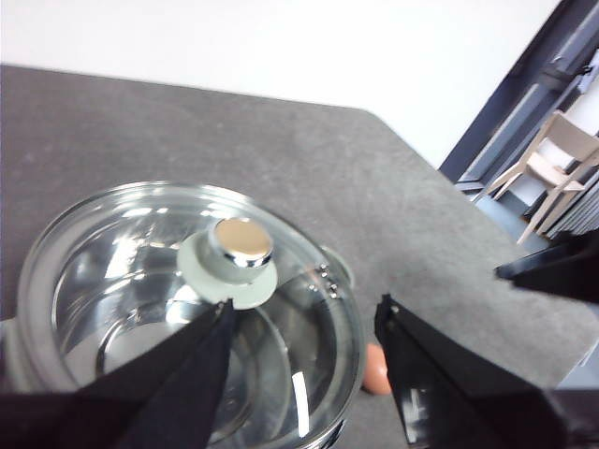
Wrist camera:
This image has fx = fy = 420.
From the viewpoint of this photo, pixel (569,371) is 67.4 cm away.
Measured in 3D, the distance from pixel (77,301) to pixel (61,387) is 10.2 cm.
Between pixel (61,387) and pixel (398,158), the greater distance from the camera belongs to pixel (398,158).
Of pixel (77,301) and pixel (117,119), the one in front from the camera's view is pixel (77,301).
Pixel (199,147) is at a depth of 69.7 cm.
